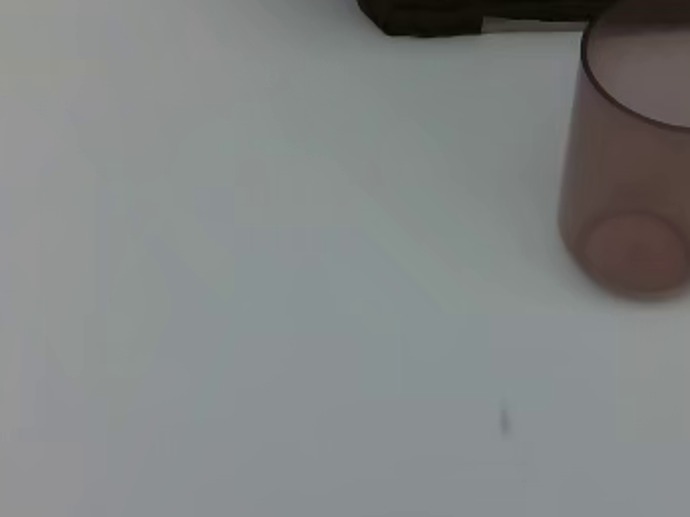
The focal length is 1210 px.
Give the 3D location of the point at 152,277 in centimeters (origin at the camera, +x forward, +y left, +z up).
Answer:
(46.4, 7.4, -0.7)

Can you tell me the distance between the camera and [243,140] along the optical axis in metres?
0.511

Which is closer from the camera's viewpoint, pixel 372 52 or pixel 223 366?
pixel 223 366

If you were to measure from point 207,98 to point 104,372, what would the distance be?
14.7 cm

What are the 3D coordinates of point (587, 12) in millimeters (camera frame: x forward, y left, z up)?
(535, -107, 108)

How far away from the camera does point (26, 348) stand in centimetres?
44.4

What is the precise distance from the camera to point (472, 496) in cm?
39.9

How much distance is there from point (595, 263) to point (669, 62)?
7.8 cm

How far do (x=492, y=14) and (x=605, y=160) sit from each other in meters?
0.156

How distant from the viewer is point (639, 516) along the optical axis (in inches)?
15.45

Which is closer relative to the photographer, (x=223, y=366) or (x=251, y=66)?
(x=223, y=366)

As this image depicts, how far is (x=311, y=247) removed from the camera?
472mm

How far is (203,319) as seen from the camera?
1.478 ft

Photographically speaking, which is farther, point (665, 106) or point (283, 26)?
point (283, 26)

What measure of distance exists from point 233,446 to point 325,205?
0.115m

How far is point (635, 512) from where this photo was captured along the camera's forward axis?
1.291 ft

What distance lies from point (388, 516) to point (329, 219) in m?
0.133

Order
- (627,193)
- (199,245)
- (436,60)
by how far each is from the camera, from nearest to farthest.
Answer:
(627,193)
(199,245)
(436,60)

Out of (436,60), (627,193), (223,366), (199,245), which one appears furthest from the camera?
(436,60)

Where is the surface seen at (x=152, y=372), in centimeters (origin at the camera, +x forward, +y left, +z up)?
(43.5, 6.9, -4.1)

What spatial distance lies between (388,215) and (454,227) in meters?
0.027

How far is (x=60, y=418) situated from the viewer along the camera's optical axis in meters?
0.424

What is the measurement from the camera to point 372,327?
1.461 feet
